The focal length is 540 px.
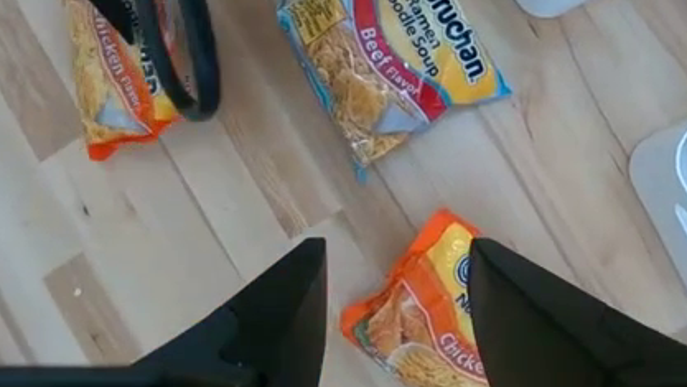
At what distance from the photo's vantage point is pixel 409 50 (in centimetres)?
33.5

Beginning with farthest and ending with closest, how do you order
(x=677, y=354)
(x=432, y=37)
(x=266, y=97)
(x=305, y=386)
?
(x=266, y=97) → (x=432, y=37) → (x=305, y=386) → (x=677, y=354)

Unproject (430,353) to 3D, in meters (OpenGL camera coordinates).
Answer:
(0.055, -0.100, -0.338)

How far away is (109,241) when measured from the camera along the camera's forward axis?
39.1 centimetres

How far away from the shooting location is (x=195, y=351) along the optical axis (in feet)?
0.206

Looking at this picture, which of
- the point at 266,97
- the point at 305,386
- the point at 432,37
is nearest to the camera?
the point at 305,386

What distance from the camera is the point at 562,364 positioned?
68 millimetres

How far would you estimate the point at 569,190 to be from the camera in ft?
1.176

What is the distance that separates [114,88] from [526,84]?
27.5cm

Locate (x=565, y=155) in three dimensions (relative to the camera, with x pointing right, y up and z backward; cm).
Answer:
(15.1, 2.6, -35.8)

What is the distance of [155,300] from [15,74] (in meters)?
0.200

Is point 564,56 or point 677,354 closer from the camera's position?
point 677,354

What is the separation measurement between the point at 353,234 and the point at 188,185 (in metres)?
0.124

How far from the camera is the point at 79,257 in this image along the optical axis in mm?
394

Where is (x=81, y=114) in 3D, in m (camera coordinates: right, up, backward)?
(-0.179, 0.054, -0.361)

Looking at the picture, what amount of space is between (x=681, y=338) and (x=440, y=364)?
16.5 cm

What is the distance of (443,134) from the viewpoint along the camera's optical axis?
1.201ft

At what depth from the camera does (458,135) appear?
1.198ft

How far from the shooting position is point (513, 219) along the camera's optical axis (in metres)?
0.363

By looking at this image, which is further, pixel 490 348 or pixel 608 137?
pixel 608 137

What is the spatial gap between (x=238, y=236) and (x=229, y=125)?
0.079 meters

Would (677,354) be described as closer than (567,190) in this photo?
Yes

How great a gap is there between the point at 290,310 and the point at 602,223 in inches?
13.24
